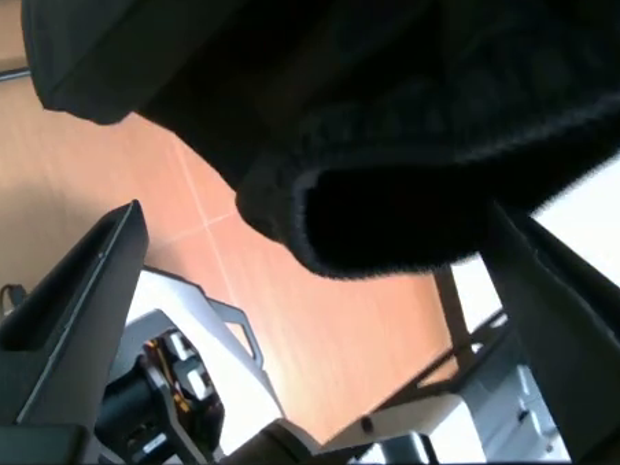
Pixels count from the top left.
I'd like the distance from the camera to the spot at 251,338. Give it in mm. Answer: 1027
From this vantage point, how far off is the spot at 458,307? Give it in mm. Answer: 1766
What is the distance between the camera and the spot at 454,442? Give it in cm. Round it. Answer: 38
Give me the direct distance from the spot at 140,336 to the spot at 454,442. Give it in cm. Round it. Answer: 64
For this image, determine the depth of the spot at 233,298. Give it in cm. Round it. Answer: 126
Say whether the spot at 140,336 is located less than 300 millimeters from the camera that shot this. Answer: no
